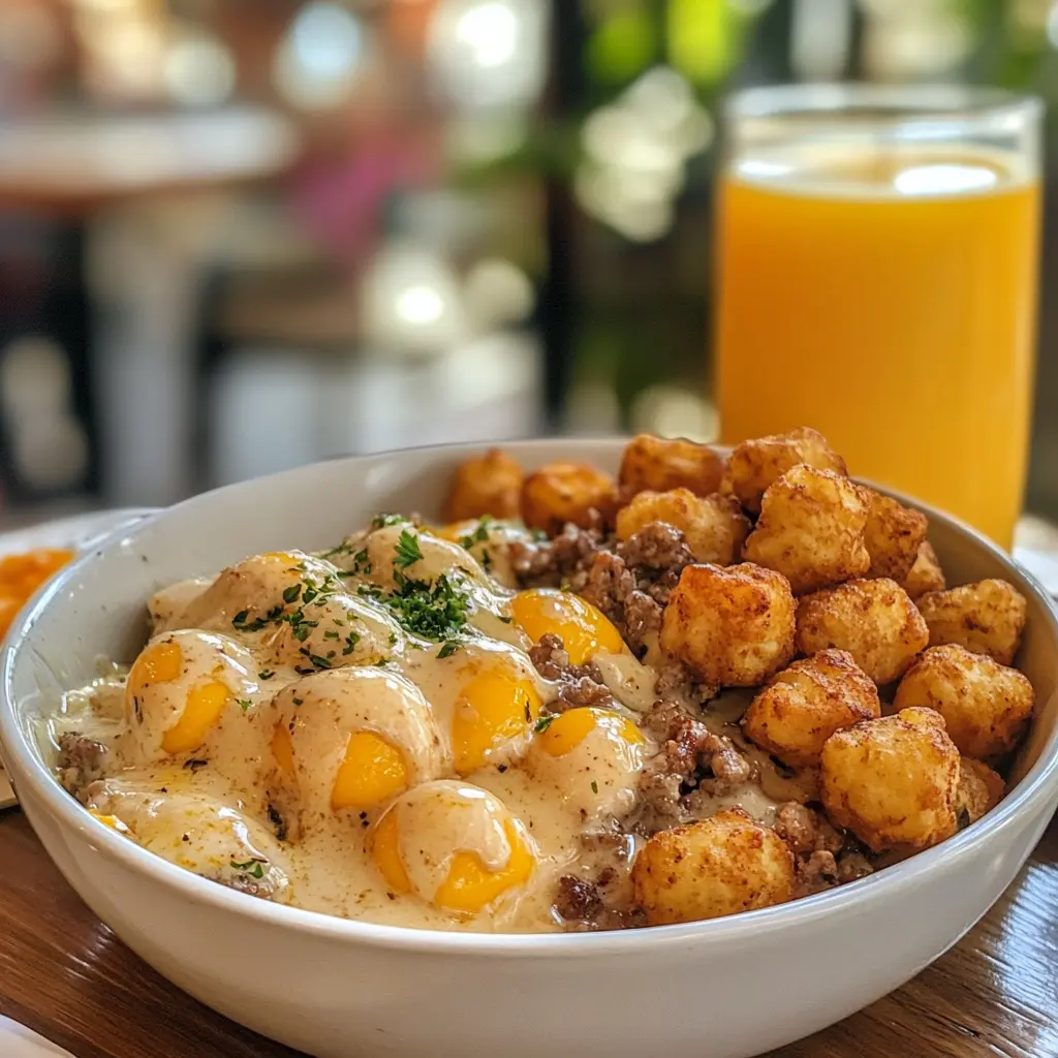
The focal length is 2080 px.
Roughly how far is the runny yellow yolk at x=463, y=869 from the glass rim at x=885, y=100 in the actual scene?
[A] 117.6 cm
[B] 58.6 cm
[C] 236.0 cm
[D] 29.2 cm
[D] 29.2 cm
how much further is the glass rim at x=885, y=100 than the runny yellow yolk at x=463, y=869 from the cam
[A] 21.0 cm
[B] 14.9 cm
[A] 21.0 cm
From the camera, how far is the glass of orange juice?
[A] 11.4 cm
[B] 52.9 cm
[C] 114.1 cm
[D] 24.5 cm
[B] 52.9 cm
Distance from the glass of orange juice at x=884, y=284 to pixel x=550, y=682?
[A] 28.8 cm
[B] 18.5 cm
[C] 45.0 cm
[B] 18.5 cm
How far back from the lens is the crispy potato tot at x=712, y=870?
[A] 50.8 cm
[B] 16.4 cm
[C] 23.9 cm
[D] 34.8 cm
[D] 34.8 cm
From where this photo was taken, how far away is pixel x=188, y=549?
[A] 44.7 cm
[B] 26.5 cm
[A] 44.7 cm
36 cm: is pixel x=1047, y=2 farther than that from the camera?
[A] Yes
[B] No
[A] Yes
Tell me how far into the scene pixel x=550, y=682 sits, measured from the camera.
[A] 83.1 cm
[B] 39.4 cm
[B] 39.4 cm
